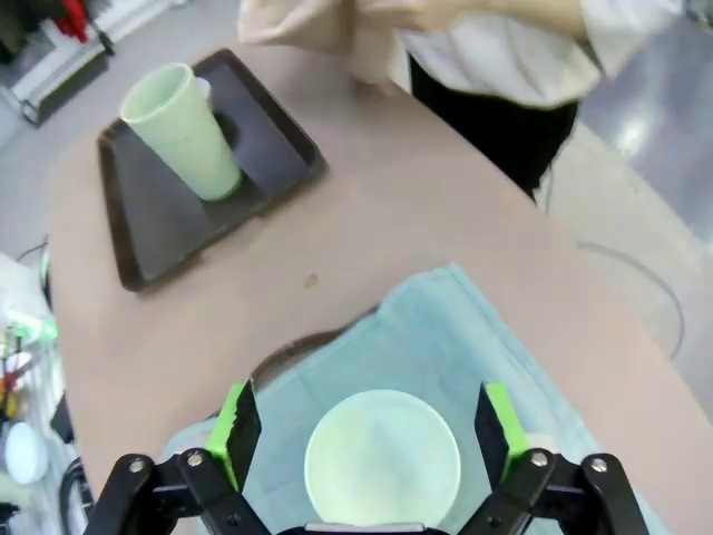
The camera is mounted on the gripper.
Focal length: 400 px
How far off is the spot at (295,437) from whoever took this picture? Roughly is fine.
33 cm
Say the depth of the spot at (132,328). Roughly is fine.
42 cm
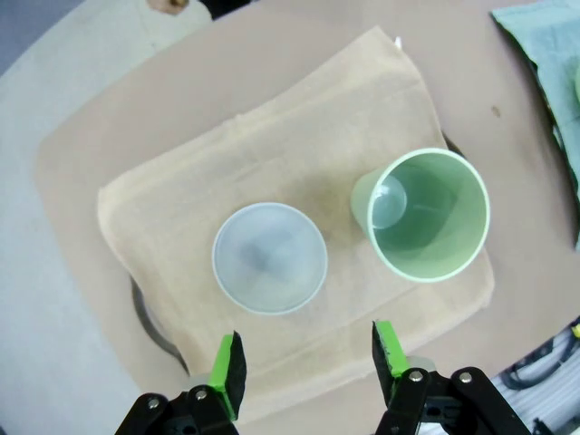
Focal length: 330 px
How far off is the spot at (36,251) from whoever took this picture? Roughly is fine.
35 cm
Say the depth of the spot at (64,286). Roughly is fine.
36 cm
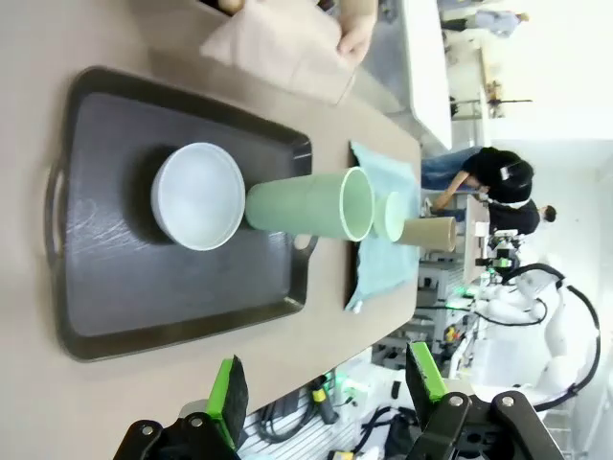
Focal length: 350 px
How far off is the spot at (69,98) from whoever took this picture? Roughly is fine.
27 cm
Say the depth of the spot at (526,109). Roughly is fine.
430 cm
